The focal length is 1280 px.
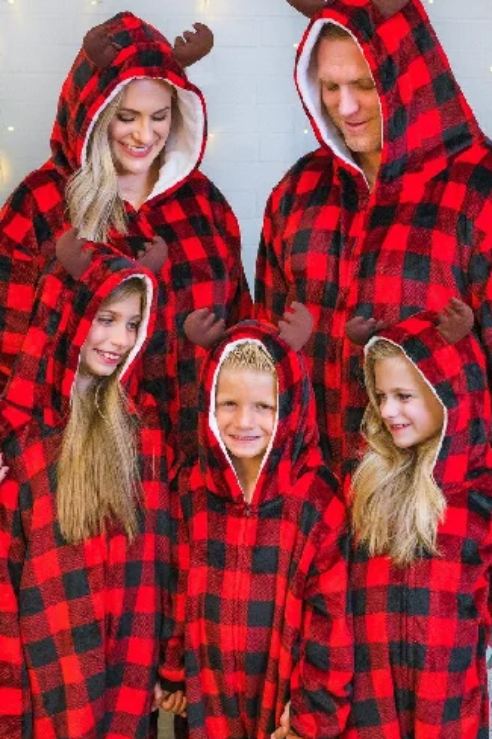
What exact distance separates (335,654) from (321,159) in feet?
3.06

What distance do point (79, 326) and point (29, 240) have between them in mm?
267

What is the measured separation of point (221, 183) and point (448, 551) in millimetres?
1542

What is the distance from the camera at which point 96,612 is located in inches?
83.5

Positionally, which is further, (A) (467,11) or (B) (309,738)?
(A) (467,11)

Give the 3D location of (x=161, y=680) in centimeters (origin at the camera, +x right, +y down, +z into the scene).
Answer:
(-15, 54, 220)

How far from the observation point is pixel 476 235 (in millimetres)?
2171

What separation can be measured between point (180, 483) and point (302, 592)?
294 millimetres

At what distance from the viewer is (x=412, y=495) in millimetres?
2079

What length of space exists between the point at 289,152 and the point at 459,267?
49.1 inches

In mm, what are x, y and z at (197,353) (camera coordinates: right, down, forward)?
(-88, -28, 2324)

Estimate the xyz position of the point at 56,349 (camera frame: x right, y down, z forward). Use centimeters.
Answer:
(-31, -3, 213)

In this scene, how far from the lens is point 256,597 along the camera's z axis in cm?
210

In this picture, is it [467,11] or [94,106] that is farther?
[467,11]

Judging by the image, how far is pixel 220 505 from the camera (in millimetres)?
2146

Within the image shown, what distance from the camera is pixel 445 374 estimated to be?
2062mm

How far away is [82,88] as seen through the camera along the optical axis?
2254mm

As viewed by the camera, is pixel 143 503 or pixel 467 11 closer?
pixel 143 503

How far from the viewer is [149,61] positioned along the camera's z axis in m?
2.24

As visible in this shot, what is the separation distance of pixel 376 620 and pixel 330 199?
0.76 m

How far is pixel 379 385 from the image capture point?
2107mm
